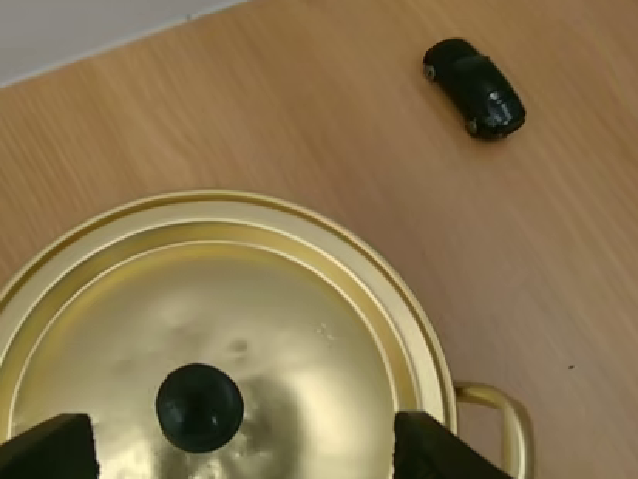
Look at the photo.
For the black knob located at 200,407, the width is 1.0 in.
